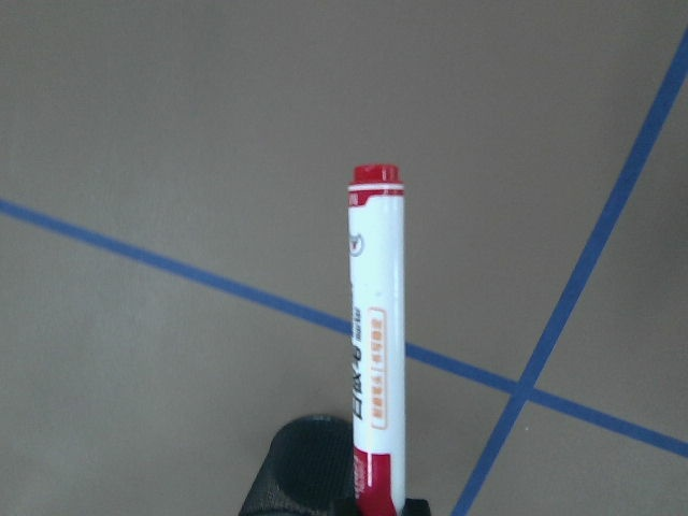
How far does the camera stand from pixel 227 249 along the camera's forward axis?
333 millimetres

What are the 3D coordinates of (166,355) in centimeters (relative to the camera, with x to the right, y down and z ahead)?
(-12.9, 6.9, 36.1)

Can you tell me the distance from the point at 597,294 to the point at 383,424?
228 millimetres

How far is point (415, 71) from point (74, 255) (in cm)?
26.3

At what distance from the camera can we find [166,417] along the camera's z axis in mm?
375

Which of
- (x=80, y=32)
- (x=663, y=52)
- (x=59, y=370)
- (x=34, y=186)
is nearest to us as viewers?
(x=663, y=52)

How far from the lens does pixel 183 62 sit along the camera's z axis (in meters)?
0.307

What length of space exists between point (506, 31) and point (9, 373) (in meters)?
0.427

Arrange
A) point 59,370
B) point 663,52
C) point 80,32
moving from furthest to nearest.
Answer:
point 59,370, point 80,32, point 663,52

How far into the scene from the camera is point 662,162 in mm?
280

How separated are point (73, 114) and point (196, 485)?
28.5 cm

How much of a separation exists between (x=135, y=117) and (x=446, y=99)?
19.6 cm

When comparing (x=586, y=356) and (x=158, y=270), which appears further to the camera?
(x=158, y=270)

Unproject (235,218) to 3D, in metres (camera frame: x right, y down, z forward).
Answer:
(-0.071, -0.027, 0.327)

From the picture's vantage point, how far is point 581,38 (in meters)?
0.271

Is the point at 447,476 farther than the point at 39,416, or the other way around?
the point at 39,416

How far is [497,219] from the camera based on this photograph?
11.87 inches

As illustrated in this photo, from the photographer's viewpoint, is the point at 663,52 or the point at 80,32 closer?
the point at 663,52

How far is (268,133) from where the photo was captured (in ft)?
1.017

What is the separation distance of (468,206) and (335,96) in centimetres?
10.4

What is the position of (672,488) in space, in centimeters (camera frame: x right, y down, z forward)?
(21.7, 15.1, 32.8)

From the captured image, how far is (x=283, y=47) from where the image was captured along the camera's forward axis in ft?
0.971

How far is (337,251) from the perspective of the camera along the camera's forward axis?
0.322m
